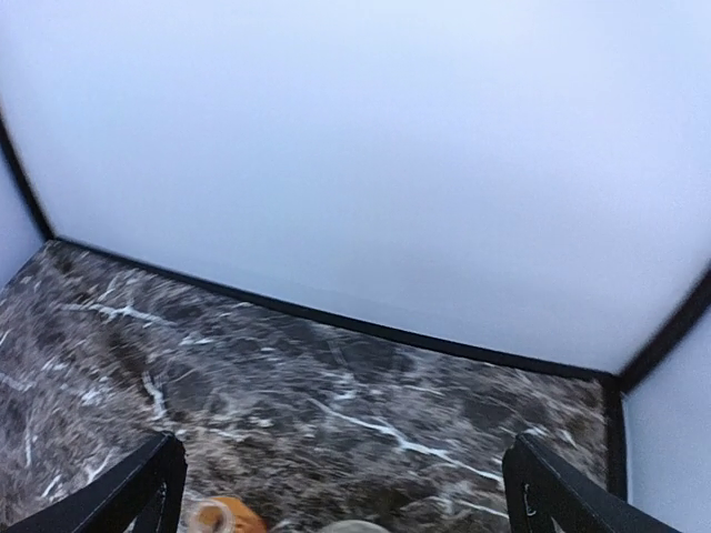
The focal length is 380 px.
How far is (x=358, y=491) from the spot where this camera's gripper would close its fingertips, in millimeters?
343

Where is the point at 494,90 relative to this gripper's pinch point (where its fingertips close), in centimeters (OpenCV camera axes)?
(13.7, -21.5, 21.2)

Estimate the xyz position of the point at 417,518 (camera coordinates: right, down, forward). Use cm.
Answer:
(7.9, 27.5, 35.1)

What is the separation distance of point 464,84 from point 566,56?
100mm

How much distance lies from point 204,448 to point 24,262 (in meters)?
0.659

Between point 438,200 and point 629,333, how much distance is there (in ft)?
1.141

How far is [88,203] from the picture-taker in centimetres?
59.9

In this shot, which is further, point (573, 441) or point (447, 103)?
point (573, 441)

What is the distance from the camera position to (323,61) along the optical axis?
13.19 inches

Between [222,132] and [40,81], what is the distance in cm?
38.9

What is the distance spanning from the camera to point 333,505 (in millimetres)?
362

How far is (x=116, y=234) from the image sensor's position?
630mm

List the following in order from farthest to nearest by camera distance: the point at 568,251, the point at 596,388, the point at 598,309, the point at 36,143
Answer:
the point at 36,143 > the point at 596,388 > the point at 598,309 > the point at 568,251

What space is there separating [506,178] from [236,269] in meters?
0.413

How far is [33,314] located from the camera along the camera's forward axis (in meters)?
0.529

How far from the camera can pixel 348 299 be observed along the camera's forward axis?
0.545 m

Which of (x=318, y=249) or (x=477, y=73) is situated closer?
(x=477, y=73)

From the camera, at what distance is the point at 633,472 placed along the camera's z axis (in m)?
0.382

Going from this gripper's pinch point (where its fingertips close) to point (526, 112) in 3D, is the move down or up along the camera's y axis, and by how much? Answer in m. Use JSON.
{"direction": "up", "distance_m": 0.197}

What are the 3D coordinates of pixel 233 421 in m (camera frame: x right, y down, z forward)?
(-0.137, 0.190, 0.432)

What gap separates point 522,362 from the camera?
1.640 ft

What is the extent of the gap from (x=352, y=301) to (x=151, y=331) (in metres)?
0.310

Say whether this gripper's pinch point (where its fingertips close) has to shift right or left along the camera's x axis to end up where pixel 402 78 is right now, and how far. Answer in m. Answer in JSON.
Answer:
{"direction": "right", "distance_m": 0.054}

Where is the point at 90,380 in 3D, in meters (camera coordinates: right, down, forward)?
(-0.370, 0.164, 0.453)

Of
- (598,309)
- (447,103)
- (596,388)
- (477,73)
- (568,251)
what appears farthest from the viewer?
(596,388)

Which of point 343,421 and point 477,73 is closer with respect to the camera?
point 477,73

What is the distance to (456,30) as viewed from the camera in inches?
11.02
